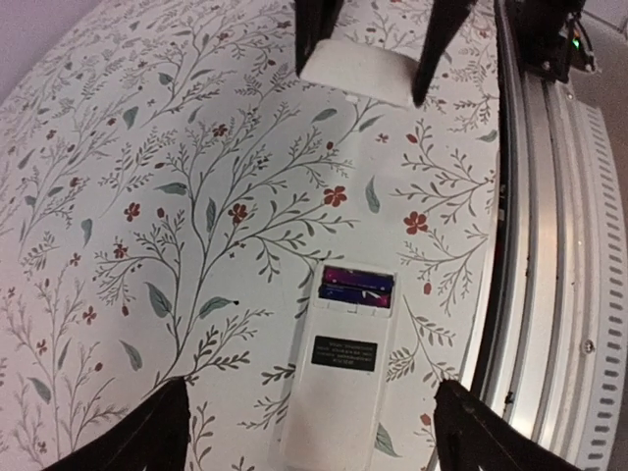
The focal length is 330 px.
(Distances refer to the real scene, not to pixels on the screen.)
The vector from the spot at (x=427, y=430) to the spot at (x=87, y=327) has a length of 256 mm.
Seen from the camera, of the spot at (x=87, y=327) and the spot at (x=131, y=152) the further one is the spot at (x=131, y=152).
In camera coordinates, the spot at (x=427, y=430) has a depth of 177 mm.
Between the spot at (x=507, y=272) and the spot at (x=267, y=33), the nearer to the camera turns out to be the spot at (x=507, y=272).
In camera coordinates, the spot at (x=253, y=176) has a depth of 260 mm.
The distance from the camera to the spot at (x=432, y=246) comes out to 228 mm.
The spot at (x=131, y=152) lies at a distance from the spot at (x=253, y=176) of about 130 mm.
